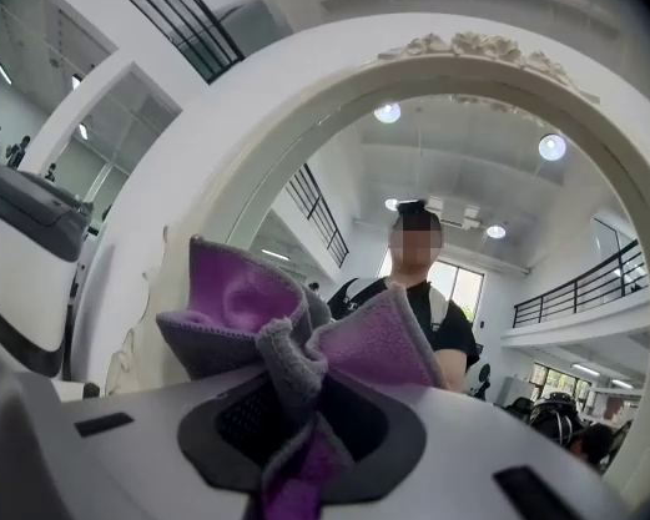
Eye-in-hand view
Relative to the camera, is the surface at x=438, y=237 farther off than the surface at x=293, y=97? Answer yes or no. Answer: Yes
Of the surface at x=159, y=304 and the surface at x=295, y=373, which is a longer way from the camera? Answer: surface at x=159, y=304
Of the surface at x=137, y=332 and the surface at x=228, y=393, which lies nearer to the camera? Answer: surface at x=228, y=393
